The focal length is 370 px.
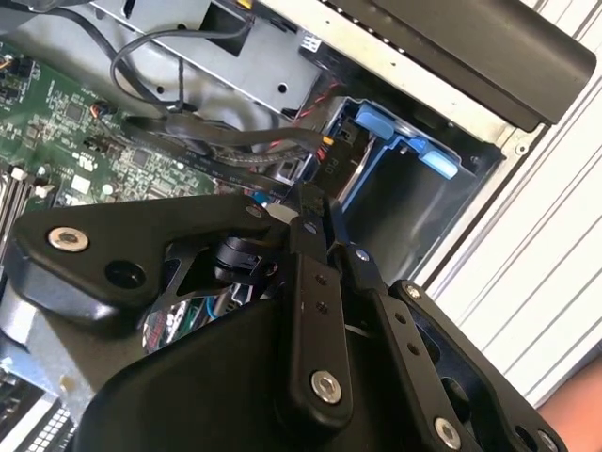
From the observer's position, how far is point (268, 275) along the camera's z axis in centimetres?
11.4

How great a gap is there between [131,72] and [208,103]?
6.2 cm

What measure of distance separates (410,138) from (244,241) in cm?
10.5

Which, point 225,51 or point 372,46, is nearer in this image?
point 372,46

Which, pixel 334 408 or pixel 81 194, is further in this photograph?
pixel 81 194

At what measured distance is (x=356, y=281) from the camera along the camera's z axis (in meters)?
0.108

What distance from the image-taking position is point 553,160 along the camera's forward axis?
0.320m

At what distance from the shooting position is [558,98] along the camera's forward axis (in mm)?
139

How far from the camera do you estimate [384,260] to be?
0.707 ft

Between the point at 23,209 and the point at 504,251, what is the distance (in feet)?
1.365

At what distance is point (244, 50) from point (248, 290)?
0.456 feet

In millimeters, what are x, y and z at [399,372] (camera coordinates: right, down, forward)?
(20, 30, 75)

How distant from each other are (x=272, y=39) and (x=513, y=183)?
0.820 ft

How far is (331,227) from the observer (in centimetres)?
13.8

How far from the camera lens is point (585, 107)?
305mm

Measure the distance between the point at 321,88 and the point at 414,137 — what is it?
0.205 feet

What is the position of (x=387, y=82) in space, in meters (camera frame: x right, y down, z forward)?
(0.035, -0.057, 0.148)

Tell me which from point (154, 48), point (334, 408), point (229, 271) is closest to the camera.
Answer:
point (334, 408)

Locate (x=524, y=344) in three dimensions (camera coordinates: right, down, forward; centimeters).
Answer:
(23.1, 12.2, 38.0)

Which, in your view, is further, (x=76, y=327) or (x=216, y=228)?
(x=216, y=228)

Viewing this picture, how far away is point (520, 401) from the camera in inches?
3.38

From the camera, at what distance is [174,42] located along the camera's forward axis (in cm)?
19.6

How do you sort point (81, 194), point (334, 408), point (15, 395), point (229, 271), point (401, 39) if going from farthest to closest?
point (15, 395) > point (81, 194) > point (401, 39) > point (229, 271) > point (334, 408)
